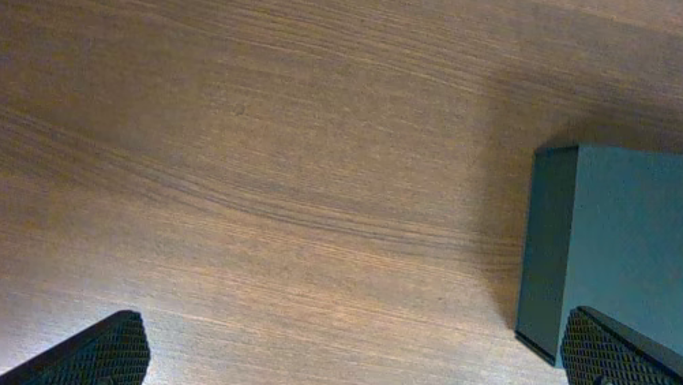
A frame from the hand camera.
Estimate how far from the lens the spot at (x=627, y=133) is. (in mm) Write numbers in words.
four hundred thirty-one millimetres
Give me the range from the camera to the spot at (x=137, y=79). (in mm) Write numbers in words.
four hundred twenty-eight millimetres
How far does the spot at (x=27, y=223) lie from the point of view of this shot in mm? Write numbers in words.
four hundred twenty-eight millimetres
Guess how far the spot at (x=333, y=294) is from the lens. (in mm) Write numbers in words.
four hundred thirty-one millimetres
